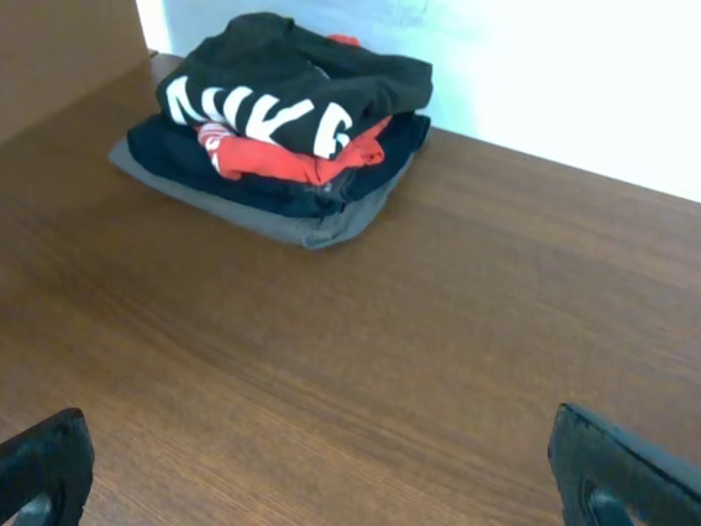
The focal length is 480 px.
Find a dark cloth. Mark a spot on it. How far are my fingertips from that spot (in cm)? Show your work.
Where the fingertips would meet: pixel (320, 432), depth ≈ 9.5 cm
Dark cloth: pixel (267, 59), depth ≈ 48.6 cm
Forward = object depth - fingertip depth = 48.6 - 9.5 = 39.1 cm
Right of the fingertips ≈ -5.8 cm
Down from the fingertips ≈ -24.5 cm
Total distance = sqrt(forward^2 + right^2 + down^2) = sqrt(39.1^2 + (-5.8)^2 + (-24.5)^2) = 46.5 cm
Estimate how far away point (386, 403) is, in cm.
35.1
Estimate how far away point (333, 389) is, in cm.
35.9
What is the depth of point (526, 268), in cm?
44.5
